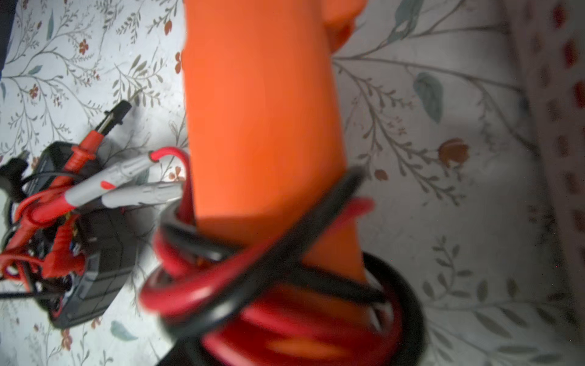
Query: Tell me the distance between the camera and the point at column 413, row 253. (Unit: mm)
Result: 98 mm.
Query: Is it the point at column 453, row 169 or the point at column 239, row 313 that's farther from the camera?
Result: The point at column 453, row 169.
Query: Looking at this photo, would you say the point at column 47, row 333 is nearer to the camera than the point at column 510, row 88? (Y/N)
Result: N.
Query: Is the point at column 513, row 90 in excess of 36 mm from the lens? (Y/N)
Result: Y.
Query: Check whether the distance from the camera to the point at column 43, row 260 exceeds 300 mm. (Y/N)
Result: N.
